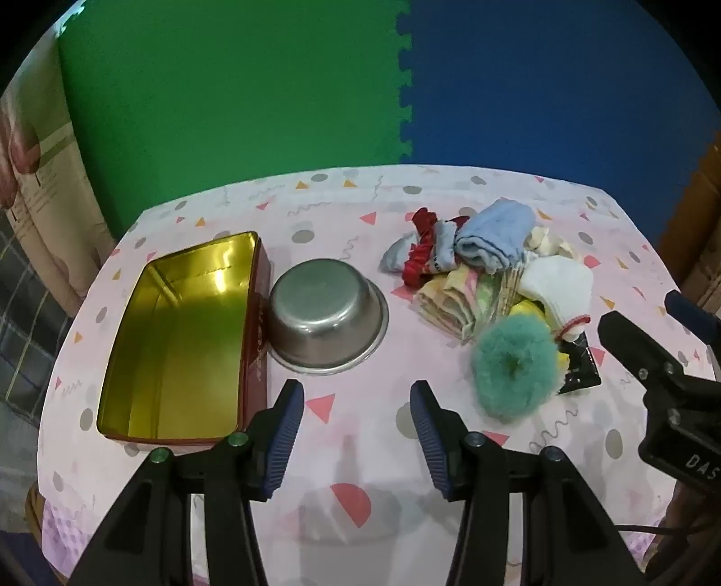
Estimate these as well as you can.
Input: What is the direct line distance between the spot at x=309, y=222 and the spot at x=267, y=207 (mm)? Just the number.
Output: 99
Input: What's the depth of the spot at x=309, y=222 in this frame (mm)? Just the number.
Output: 380
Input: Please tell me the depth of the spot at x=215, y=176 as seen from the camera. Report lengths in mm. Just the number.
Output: 490
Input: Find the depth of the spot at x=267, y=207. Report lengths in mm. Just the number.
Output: 419
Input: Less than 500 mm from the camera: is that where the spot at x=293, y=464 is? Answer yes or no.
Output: Yes.
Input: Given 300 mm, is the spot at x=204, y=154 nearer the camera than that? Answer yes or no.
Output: No.
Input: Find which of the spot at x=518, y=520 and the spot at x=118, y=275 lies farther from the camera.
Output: spot at x=118, y=275
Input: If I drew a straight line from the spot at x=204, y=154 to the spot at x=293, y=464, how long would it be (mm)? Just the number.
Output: 584
